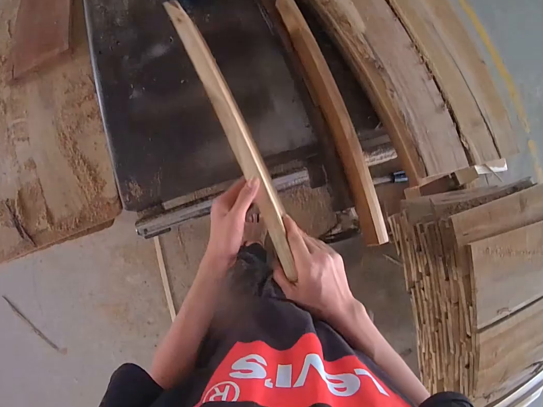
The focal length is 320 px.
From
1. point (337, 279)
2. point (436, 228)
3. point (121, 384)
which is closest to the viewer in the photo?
point (121, 384)

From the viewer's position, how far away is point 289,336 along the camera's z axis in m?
0.332

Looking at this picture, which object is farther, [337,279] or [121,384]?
[337,279]

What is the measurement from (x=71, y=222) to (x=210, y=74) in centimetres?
43.2

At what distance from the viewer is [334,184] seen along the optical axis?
604 mm

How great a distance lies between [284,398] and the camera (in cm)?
22.2

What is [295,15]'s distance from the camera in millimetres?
543

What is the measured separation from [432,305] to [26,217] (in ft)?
4.170

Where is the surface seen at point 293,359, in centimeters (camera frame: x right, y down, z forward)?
(2.6, 15.4, 29.1)

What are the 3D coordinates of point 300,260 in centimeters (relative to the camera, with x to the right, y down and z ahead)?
(4.0, 7.5, 42.0)

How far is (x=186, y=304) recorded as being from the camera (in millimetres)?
421

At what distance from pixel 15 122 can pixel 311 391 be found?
871 millimetres

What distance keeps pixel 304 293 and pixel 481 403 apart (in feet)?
3.170

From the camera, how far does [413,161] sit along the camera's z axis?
51.8 cm

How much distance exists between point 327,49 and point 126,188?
52.7 cm

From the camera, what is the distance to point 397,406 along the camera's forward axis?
0.232 metres

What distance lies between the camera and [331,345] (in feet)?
1.147

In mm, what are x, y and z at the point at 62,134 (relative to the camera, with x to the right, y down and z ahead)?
(-470, -173, 605)

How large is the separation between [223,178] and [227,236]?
0.688 ft

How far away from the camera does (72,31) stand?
0.620 metres

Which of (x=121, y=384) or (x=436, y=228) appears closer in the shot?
(x=121, y=384)

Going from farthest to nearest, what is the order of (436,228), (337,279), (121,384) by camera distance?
1. (436,228)
2. (337,279)
3. (121,384)
